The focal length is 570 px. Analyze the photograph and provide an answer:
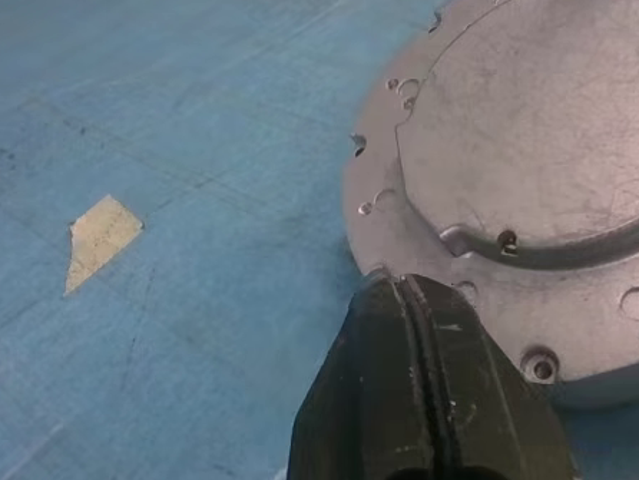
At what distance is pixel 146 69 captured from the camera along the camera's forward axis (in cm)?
24.2

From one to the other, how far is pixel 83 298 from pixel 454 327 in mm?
114

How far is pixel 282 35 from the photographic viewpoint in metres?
0.239

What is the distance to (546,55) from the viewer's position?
11.0 centimetres

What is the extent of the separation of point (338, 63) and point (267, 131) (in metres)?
0.044

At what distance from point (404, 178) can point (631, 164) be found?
4.1 centimetres

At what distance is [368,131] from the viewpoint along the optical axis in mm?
132

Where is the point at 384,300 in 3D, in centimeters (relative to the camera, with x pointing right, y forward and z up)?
(1.0, 8.7, -1.0)

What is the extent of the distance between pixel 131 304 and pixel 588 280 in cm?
11.3

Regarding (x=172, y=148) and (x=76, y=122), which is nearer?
(x=172, y=148)

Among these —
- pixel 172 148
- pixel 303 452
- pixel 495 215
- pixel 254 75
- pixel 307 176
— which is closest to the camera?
pixel 303 452

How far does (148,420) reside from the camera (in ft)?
0.412

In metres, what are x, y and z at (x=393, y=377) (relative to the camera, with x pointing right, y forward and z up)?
(0.009, 0.068, -0.017)

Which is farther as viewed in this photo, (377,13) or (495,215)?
(377,13)

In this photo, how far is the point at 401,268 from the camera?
110mm

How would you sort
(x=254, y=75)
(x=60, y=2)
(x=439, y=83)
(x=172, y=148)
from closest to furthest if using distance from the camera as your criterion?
(x=439, y=83) → (x=172, y=148) → (x=254, y=75) → (x=60, y=2)

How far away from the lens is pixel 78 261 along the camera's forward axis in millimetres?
167

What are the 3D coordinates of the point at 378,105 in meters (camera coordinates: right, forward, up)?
(0.014, 0.134, 0.032)

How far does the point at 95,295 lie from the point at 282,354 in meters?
0.060

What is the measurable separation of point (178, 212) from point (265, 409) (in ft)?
0.245

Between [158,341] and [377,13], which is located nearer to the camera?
[158,341]

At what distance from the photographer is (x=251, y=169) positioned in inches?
7.07

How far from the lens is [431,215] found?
0.106 metres
